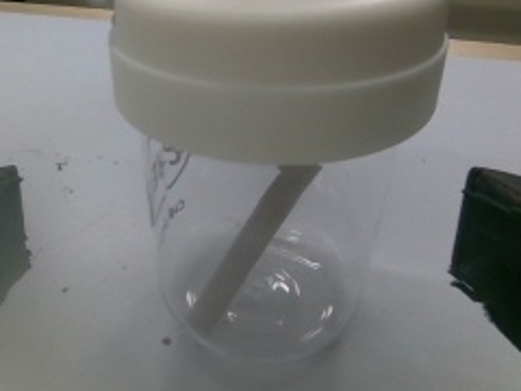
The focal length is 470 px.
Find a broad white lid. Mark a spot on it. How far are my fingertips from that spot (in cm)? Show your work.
Where the fingertips would meet: at (231, 181), depth ≈ 11.2 cm
Broad white lid: at (276, 72), depth ≈ 8.7 cm
Forward = object depth - fingertip depth = 8.7 - 11.2 = -2.5 cm
Right of the fingertips ≈ 0.6 cm
Down from the fingertips ≈ -2.1 cm
Total distance = sqrt(forward^2 + right^2 + down^2) = sqrt((-2.5)^2 + 0.6^2 + (-2.1)^2) = 3.3 cm
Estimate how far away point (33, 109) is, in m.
0.31
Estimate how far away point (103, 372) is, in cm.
15.2
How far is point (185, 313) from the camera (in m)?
0.17
